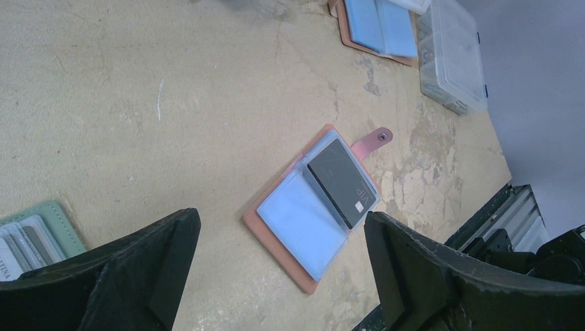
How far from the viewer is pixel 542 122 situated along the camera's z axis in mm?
597

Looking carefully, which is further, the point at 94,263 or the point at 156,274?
the point at 156,274

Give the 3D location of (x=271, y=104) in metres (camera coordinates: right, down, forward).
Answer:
(-0.027, -0.066, 0.310)

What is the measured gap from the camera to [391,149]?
1.341 feet

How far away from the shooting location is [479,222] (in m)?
0.506

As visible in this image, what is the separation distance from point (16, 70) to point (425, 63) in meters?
0.503

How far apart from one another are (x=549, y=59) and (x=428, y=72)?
28.7 centimetres

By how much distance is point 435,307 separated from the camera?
7.7 cm

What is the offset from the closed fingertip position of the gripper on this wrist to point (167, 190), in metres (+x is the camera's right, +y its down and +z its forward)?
(-0.094, -0.006, 0.086)

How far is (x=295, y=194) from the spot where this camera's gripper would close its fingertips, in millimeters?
140

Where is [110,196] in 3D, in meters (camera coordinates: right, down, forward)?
(-0.134, 0.020, 0.211)

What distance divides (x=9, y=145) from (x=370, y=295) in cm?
34.2

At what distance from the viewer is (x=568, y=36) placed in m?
0.534

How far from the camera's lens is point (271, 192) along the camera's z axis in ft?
0.907

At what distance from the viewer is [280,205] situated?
0.908 feet

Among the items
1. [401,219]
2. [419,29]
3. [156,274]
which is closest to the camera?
[156,274]

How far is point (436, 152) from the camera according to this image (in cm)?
47.3

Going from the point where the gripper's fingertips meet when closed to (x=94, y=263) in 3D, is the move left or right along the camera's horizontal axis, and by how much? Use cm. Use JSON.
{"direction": "left", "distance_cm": 4.7}

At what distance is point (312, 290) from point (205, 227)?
0.121 metres

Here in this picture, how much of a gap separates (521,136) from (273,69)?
59.6 centimetres

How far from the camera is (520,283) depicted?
2.49 inches

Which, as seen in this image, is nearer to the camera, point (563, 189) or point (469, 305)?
point (469, 305)

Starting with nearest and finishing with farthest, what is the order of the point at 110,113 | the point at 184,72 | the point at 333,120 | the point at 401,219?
the point at 110,113
the point at 184,72
the point at 333,120
the point at 401,219

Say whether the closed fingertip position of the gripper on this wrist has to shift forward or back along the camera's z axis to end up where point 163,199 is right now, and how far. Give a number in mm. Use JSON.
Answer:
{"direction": "forward", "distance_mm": 83}

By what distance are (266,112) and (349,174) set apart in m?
0.111

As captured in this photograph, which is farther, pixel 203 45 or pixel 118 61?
pixel 203 45

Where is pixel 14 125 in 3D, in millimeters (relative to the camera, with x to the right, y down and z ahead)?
(-183, -28, 190)
